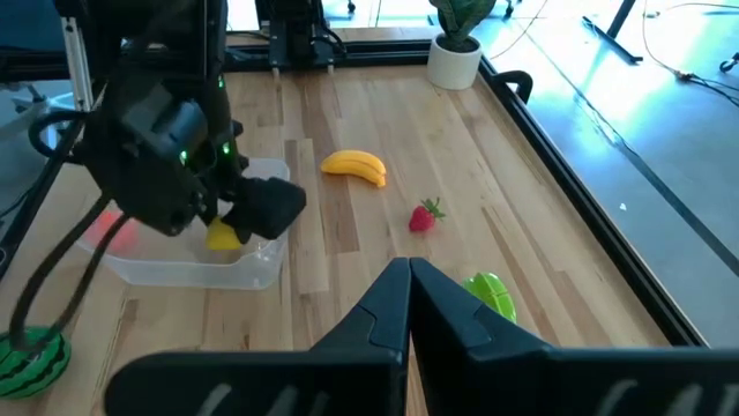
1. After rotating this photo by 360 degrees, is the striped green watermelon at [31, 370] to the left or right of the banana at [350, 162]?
left
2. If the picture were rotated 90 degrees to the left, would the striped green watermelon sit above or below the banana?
below
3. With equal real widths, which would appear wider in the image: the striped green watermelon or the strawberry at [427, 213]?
the striped green watermelon
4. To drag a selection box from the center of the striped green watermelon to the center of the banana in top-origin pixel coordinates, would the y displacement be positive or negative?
negative
